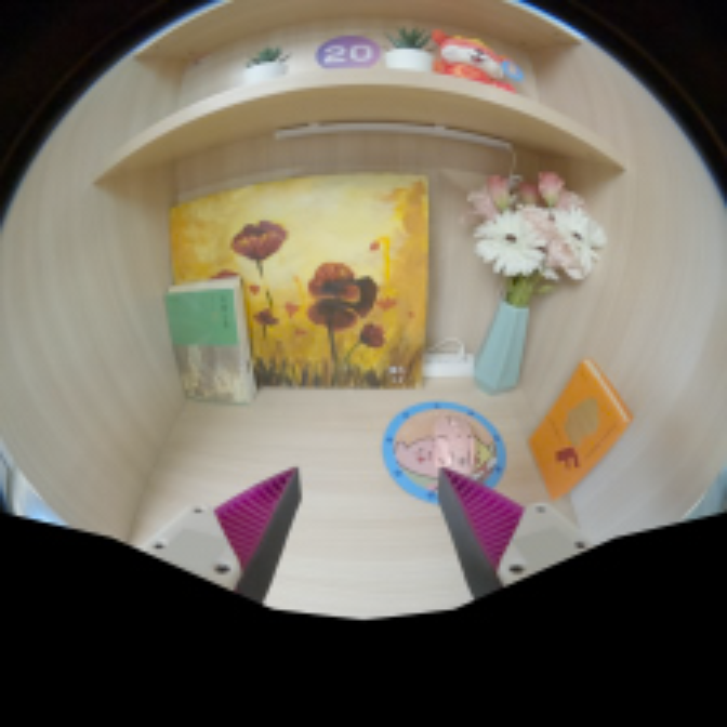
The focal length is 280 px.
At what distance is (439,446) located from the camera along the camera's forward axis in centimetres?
42.3

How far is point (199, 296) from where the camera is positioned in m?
0.443

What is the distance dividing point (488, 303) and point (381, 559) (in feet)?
1.730

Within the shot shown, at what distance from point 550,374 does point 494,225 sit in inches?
11.32

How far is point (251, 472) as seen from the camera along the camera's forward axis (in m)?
0.415

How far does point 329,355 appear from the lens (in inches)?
20.85

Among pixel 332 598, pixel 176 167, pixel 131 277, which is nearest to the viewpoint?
pixel 332 598

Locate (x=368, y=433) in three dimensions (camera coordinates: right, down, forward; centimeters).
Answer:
(0.7, 12.3, 48.3)

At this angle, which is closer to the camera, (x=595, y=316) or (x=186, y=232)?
(x=595, y=316)

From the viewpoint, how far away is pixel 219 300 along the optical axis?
446 mm

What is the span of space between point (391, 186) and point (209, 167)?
1.181 feet

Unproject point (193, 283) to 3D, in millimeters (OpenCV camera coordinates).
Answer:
(-329, -151, 460)

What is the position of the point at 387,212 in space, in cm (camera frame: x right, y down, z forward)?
(3.8, -24.2, 41.3)

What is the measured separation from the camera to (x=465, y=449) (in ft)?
1.323

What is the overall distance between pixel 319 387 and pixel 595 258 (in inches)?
21.75

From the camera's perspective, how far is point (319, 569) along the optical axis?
0.966ft

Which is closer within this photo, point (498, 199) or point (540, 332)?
point (498, 199)

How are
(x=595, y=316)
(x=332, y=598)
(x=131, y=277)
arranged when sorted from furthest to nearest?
(x=131, y=277), (x=595, y=316), (x=332, y=598)

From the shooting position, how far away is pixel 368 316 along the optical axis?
494 mm

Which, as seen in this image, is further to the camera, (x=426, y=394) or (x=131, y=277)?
(x=426, y=394)

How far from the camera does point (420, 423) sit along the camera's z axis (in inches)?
19.54

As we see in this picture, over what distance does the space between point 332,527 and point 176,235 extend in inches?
23.25

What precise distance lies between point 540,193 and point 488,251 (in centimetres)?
14.2
